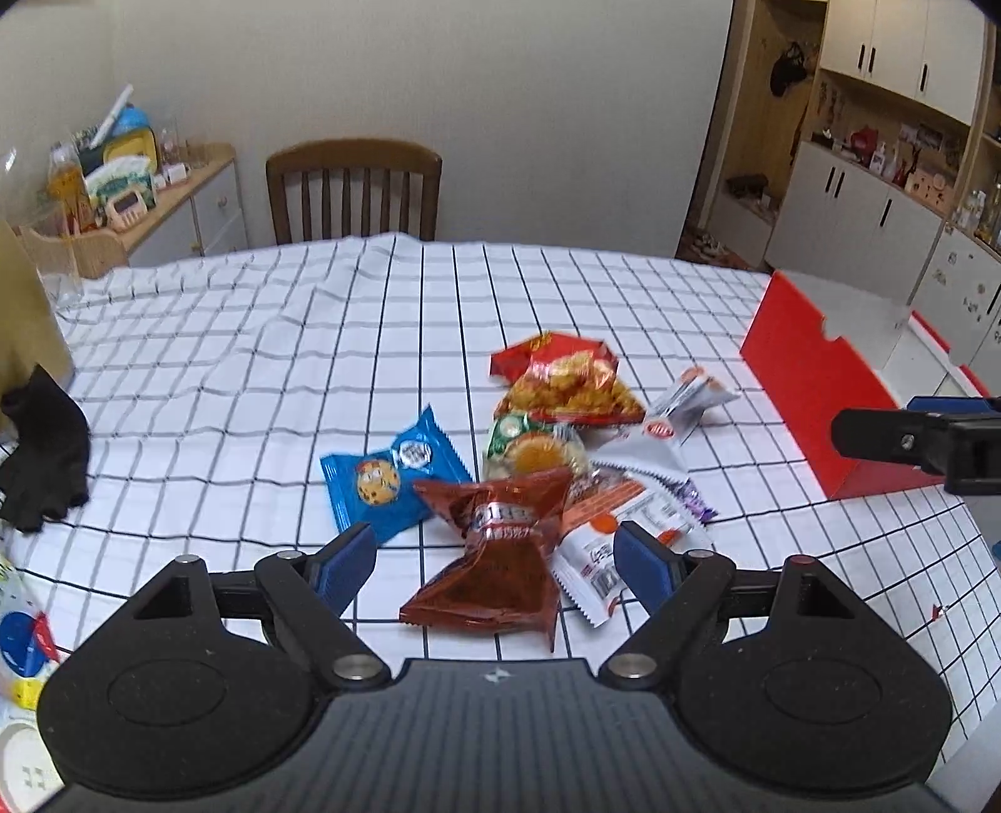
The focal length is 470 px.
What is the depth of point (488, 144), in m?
1.05
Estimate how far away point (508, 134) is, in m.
1.04
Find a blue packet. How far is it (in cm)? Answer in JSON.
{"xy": [370, 486], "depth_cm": 25.7}
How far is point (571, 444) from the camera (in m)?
0.30
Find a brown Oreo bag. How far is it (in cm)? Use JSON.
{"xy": [502, 585], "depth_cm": 21.1}
